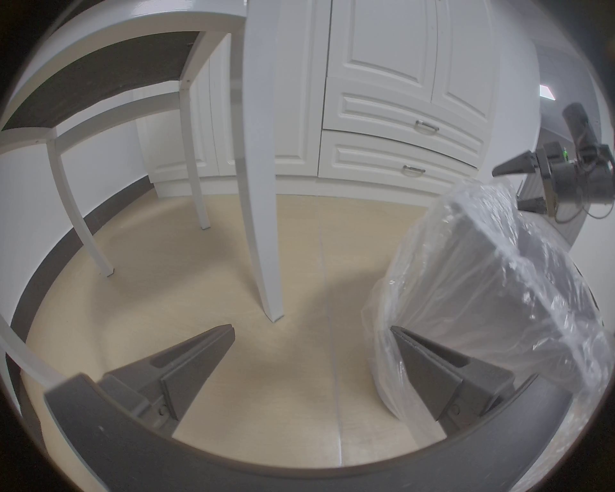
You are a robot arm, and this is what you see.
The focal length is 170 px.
From the lens, pixel (287,302) is about 0.294 m away.
Of pixel (403,159) and pixel (289,363), the more remote from the camera is pixel (403,159).
The nearer to the camera, of pixel (160,235) and pixel (258,276), is pixel (258,276).
From the lens, pixel (291,102) is about 0.443 m away.
Along the camera's viewing axis, pixel (266,315) is 0.271 m out.
Pixel (289,363) lies at a distance from pixel (266,315) of about 0.090 m.
